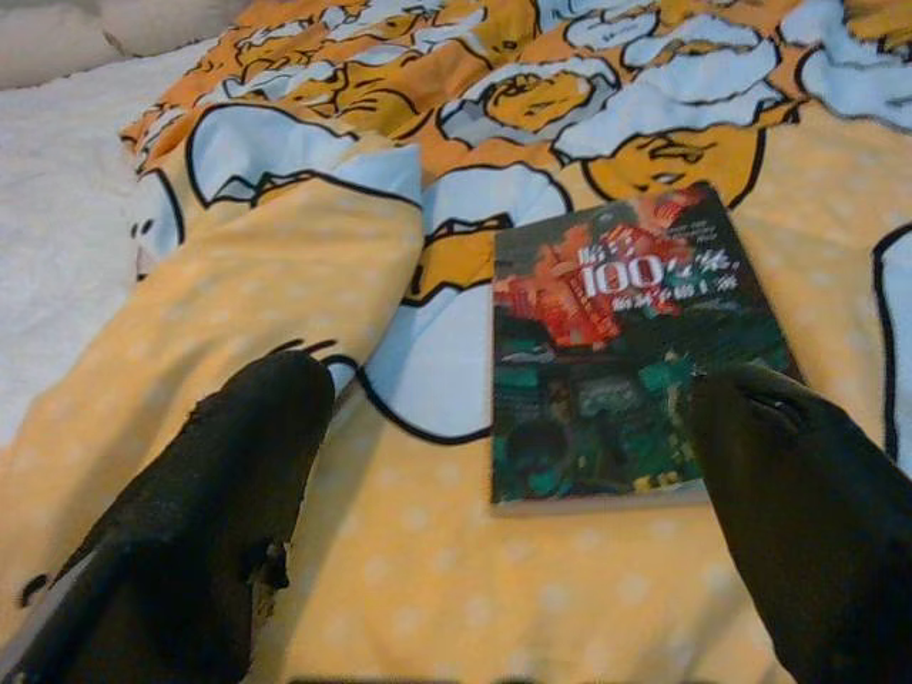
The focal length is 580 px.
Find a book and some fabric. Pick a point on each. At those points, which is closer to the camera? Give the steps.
Book: pixel (624, 298), depth ≈ 31.7 cm
Fabric: pixel (282, 157), depth ≈ 46.4 cm
Comparison: 31.7 < 46.4
Closer to the camera: book
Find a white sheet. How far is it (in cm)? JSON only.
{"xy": [67, 184], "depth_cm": 69.1}
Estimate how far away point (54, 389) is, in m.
0.294
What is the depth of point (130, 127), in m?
0.726
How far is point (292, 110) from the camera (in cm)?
50.8
